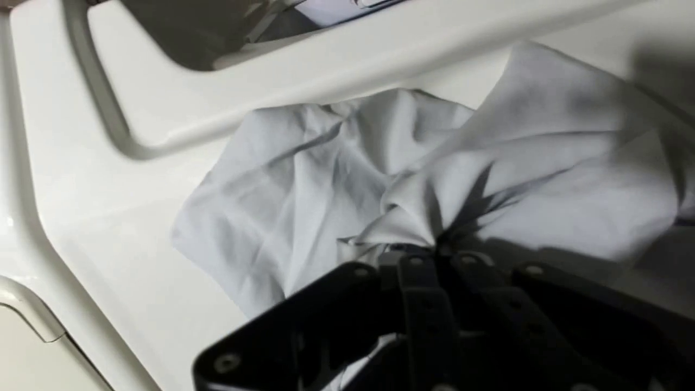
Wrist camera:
- the surface at (x=326, y=284) depth (from camera): 11.4 centimetres
- the surface at (x=582, y=16) range from camera: 18.1 centimetres
- larger camera distance the surface at (x=430, y=270) or the surface at (x=280, y=75): the surface at (x=280, y=75)
- the surface at (x=493, y=64) depth value: 19.6 centimetres
- the surface at (x=131, y=234) z-depth: 27.5 centimetres
- the surface at (x=430, y=270) ↔ the surface at (x=582, y=16) distance: 14.6 centimetres
- depth reading for the surface at (x=421, y=79): 20.8 centimetres
- the surface at (x=326, y=284) / the surface at (x=280, y=75) distance: 16.4 centimetres
